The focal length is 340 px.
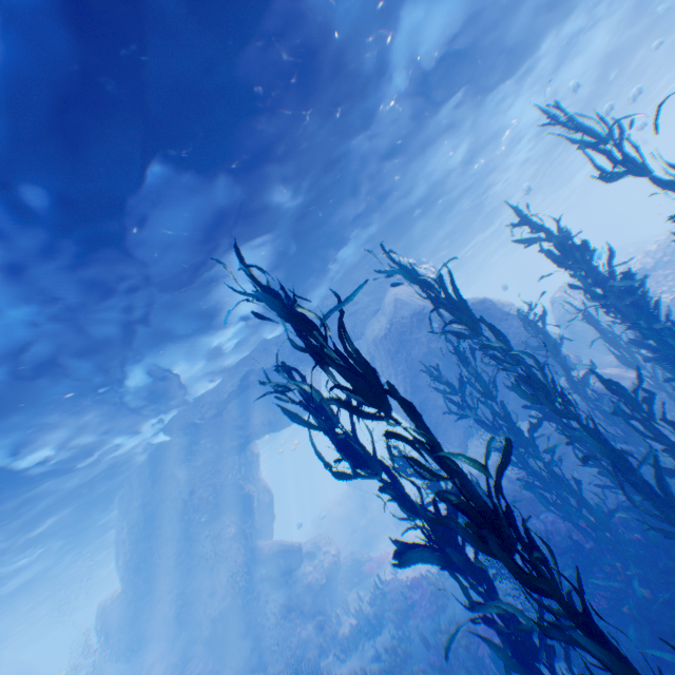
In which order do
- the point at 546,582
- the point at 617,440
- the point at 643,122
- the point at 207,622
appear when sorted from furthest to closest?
the point at 207,622 > the point at 643,122 > the point at 617,440 > the point at 546,582

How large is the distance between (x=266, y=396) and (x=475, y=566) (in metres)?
16.6

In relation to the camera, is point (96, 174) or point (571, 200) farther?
point (571, 200)

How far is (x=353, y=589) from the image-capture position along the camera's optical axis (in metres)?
18.9

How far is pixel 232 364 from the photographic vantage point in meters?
16.6

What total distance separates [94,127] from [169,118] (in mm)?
1243

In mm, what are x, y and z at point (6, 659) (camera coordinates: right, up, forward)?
(-35973, -35055, 36719)

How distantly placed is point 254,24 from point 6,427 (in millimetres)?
12071

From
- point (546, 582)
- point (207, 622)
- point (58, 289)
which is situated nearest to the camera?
point (546, 582)

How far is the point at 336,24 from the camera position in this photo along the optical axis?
6859 millimetres

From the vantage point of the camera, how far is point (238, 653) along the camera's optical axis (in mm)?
16109

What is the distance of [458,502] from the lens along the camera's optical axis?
292cm

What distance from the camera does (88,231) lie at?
6844 mm

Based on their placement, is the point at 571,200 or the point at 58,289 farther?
the point at 571,200

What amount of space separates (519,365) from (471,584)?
10.9ft

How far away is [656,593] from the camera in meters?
6.55

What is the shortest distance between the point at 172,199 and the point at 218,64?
2.81 meters

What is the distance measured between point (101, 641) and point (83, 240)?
25.2 metres

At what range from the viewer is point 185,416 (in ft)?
54.5

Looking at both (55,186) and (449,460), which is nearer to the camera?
(449,460)

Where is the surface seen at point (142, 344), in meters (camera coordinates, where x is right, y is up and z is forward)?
(-6.24, -0.22, 10.83)

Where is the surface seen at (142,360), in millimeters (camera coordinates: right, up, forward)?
(-6630, -773, 11500)

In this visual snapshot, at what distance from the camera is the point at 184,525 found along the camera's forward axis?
62.3 feet
